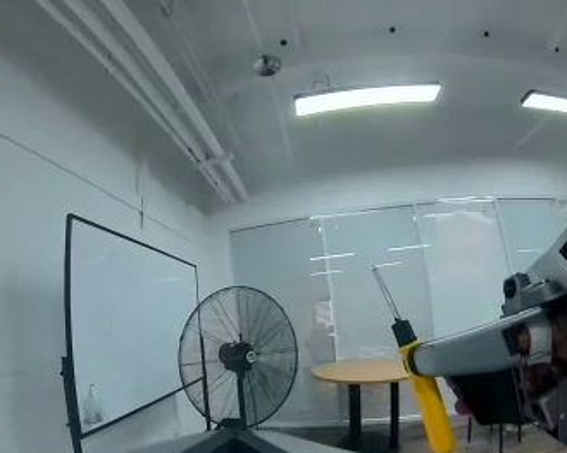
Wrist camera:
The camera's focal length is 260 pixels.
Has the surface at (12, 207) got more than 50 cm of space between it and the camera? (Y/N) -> Y
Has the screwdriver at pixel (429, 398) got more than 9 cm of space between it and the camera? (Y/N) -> Y
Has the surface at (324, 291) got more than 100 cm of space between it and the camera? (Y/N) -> Y
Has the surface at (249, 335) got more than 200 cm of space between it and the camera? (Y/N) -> N
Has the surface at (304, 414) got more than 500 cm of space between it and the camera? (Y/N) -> N
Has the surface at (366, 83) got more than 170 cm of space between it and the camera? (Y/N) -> Y
